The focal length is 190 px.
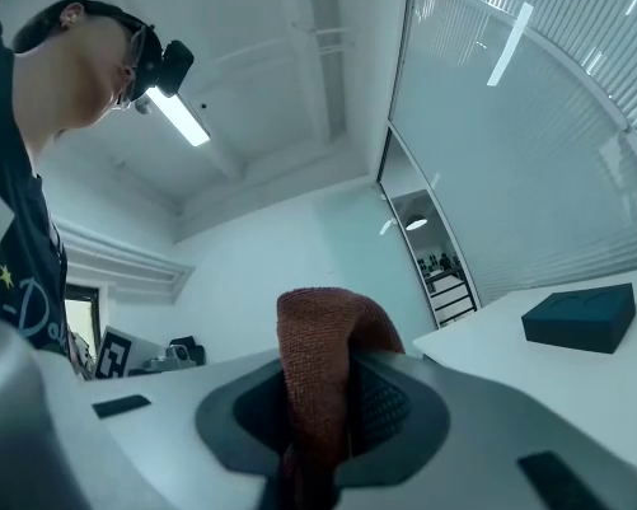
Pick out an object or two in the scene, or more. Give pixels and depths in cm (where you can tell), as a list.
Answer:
- box (577, 314)
- rust-red cloth (317, 370): 7.4 cm

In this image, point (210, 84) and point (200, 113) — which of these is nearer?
point (210, 84)

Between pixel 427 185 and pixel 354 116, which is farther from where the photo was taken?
pixel 354 116

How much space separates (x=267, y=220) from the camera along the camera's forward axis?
7.807 feet

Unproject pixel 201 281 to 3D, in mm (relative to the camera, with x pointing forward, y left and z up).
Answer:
(2388, 1588, -369)

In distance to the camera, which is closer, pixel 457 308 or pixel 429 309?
pixel 429 309

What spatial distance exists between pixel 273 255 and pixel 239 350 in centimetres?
123.7

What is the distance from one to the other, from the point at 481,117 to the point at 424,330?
1953mm

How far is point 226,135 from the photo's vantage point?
2.129 m

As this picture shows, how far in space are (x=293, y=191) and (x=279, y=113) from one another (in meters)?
1.044

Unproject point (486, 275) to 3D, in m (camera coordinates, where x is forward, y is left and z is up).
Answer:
(0.914, -0.998, -0.130)

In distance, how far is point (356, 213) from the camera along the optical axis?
7.270 ft

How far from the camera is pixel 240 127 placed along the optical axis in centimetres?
211.0

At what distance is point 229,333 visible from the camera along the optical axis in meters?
2.176

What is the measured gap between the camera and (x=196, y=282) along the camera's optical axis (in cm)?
240.0

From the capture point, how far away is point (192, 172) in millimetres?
2386

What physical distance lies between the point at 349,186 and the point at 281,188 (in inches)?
35.89

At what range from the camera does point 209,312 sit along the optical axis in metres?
2.282
